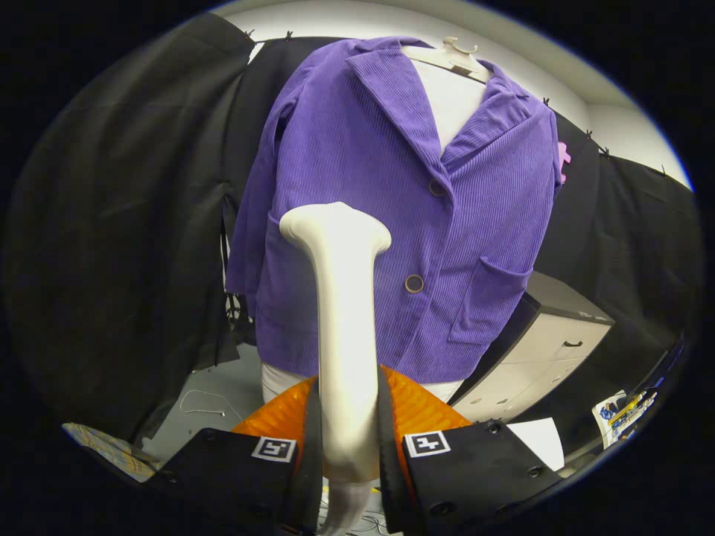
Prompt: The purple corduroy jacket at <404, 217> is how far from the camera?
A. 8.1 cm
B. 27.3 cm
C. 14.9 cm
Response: B

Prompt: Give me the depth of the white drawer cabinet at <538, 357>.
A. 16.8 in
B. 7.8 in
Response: A

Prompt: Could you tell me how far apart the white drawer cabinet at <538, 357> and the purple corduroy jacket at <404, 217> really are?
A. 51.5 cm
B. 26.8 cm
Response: A

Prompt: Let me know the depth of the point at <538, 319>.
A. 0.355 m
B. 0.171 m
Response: A

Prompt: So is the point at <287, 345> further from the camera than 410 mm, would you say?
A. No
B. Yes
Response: A

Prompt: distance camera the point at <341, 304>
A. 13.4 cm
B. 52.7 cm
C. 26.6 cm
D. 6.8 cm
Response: A

